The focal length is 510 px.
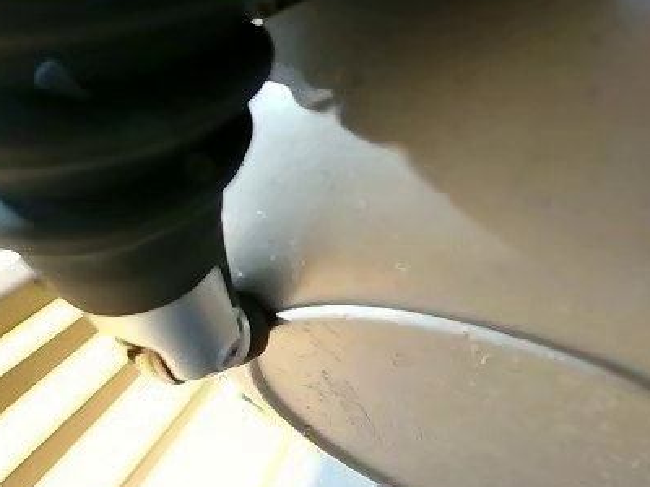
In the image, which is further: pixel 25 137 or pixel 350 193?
pixel 350 193

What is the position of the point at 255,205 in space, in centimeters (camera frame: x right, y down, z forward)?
(-1.6, -0.9, 11.9)

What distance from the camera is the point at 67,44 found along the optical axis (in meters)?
0.06

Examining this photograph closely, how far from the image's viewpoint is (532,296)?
0.10m

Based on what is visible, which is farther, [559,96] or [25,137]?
[559,96]

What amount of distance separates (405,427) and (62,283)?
11.4 centimetres

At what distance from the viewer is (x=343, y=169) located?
0.343 ft

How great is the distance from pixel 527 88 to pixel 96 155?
0.219ft

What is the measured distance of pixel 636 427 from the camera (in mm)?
106

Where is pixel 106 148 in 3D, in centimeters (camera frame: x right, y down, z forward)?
(-2.6, -1.1, 6.2)

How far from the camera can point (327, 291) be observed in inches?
4.79

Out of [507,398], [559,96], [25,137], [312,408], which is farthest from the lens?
[312,408]

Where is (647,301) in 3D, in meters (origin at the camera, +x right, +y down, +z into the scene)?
(0.056, 0.010, 0.090)

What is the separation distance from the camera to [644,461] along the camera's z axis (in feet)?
0.38

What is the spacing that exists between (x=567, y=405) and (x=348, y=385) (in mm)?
62

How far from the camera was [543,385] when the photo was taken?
10.9 centimetres

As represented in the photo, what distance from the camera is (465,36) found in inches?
3.42

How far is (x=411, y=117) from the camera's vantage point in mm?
94

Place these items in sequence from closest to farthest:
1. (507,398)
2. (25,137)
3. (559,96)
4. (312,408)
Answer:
(25,137) < (559,96) < (507,398) < (312,408)

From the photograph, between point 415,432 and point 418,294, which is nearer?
point 418,294

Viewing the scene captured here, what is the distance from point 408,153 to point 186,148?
0.04 m

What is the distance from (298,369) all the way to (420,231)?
0.238 ft

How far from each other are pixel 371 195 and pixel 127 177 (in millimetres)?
49
